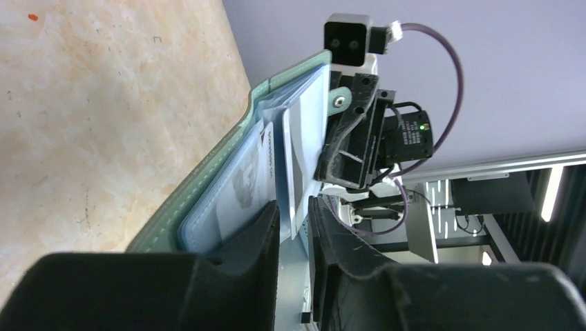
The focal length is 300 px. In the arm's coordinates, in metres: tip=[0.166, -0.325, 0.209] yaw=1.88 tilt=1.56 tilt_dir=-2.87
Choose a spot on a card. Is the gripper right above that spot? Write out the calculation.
Card: at (288, 165)
Going straight down, the gripper lands at: (13, 249)
Gap right in the picture ≈ -0.013 m, ignoring height (the point only appears right of the landing spot because of the viewpoint)
Gap up in the picture ≈ 0.015 m
Picture right, in the arm's axes = (cos(yaw), sin(yaw)) = (cos(1.88), sin(1.88)) = (-0.304, 0.953)
Picture up, in the arm's axes = (-sin(yaw), cos(yaw)) = (-0.953, -0.304)
Move = gap right × picture right + gap up × picture up = -0.013 × (-0.304, 0.953) + 0.015 × (-0.953, -0.304) = (-0.010, -0.017) m
New position = tip + move = (0.166, -0.325) + (-0.010, -0.017) = (0.156, -0.342) m
Distance to move = √((-0.010)² + (-0.017)²) = 0.01972 m
Lined up (within 0.02 m)? 0.01972 < 0.02, so yes
